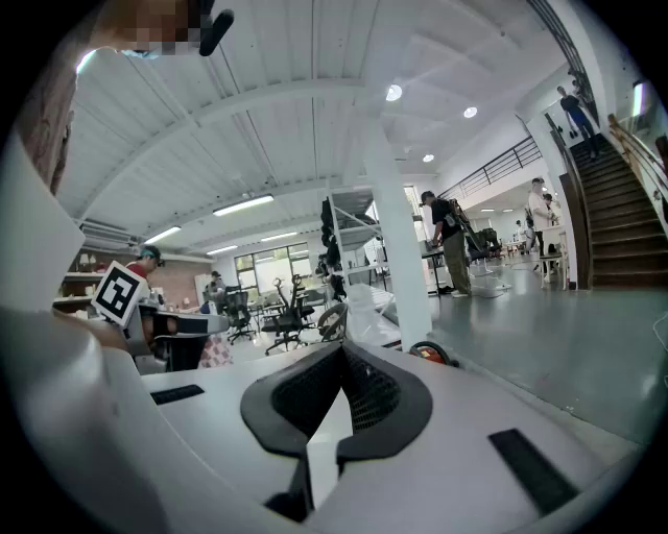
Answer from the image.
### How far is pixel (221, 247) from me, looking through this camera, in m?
4.584 metres

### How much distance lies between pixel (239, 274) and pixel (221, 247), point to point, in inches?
49.6 inches

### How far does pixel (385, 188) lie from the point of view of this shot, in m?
1.333 metres

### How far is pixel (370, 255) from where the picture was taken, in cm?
687.5 centimetres

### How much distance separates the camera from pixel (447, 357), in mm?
750 millimetres

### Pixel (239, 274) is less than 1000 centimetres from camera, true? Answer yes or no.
yes

